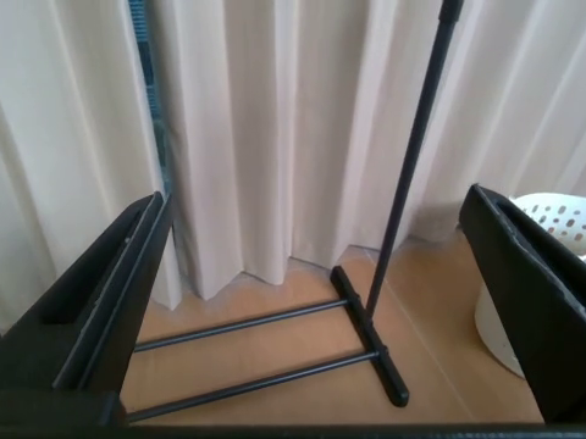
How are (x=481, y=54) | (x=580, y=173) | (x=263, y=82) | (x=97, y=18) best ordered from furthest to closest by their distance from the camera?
(x=580, y=173)
(x=481, y=54)
(x=263, y=82)
(x=97, y=18)

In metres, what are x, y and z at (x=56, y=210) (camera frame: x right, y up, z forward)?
(-0.449, 0.018, 0.750)

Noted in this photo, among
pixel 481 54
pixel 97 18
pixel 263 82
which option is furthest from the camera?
pixel 481 54

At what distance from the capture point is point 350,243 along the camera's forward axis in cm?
121.0

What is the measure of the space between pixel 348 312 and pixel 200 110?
640 mm

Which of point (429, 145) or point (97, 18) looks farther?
point (429, 145)

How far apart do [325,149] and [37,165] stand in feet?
1.859

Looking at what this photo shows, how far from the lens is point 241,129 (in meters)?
0.811

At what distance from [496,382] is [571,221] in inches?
17.56

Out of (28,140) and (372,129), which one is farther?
(372,129)

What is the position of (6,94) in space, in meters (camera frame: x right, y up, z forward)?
(-0.437, 0.191, 0.598)

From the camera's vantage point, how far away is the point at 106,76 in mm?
639

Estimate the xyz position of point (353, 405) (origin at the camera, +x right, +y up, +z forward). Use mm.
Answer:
(132, -408, 877)

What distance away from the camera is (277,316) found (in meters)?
1.029

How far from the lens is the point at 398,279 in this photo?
3.825 ft

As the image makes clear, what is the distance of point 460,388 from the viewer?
0.920m

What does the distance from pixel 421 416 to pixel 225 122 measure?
2.454 ft

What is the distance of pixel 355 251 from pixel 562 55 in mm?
709

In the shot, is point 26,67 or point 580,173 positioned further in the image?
point 580,173

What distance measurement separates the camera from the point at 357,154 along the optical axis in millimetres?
936

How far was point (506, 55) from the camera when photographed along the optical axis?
2.841 ft

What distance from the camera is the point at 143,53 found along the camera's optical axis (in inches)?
25.49

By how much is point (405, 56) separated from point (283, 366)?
2.435ft
